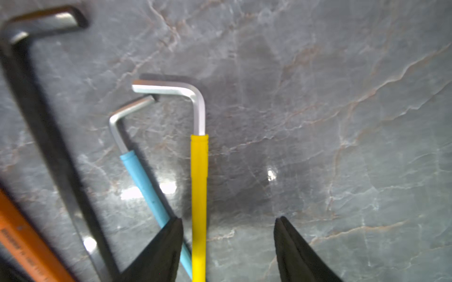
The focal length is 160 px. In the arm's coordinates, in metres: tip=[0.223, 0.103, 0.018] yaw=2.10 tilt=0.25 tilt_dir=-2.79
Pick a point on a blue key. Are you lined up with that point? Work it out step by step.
Blue key: at (144, 178)
Spot straight below the gripper: (226, 216)
Gap right in the picture: about -0.048 m
Gap up in the picture: about 0.028 m
Picture right, in the arm's axes = (cos(yaw), sin(yaw)) = (cos(2.10), sin(2.10)) = (-0.505, 0.863)
Picture up, in the arm's axes = (-sin(yaw), cos(yaw)) = (-0.863, -0.505)
Move = gap right * picture right + gap up * picture up = -0.048 * (-0.505, 0.863) + 0.028 * (-0.863, -0.505) = (0.000, -0.056) m
Goal = tip + move = (0.223, 0.103) + (0.000, -0.056) = (0.223, 0.047) m
Length of the move = sqrt(0.000^2 + (-0.056)^2) = 0.056 m
Lined up (within 0.02 m)? 0.056 >= 0.02, so no
